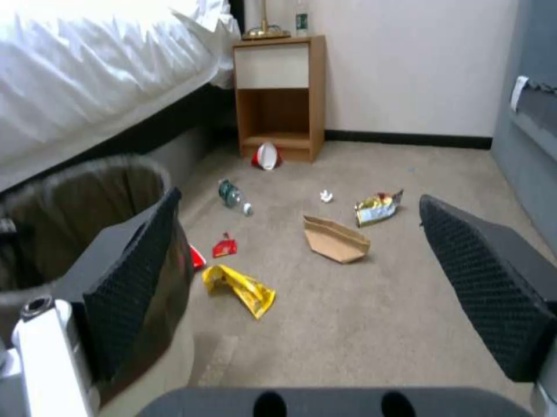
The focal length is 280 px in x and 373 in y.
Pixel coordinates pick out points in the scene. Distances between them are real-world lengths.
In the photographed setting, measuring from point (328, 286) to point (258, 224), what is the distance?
33.5 cm

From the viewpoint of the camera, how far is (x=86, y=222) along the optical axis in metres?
0.472

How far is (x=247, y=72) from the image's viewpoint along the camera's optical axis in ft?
4.204

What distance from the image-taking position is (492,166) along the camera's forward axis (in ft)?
3.930

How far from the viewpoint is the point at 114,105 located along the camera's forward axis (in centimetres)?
78.5

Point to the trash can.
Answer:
[75, 202]

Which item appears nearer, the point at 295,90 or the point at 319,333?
the point at 319,333

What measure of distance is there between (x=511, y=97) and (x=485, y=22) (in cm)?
33.3

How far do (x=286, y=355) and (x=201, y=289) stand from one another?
0.916ft

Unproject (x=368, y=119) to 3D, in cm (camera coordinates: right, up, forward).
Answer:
(46.1, 34.9, 148.3)

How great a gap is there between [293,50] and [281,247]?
675 millimetres

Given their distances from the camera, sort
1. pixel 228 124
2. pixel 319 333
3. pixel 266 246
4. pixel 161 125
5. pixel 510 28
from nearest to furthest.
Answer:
pixel 319 333 < pixel 266 246 < pixel 161 125 < pixel 510 28 < pixel 228 124

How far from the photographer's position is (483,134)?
4.367ft

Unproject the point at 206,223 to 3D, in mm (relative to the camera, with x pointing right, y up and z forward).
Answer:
(-254, -43, 977)

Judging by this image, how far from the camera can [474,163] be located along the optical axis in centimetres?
124.0

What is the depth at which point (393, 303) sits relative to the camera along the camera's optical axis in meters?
0.654

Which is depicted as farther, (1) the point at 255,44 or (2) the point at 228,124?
(2) the point at 228,124

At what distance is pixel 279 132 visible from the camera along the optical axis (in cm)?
150.6
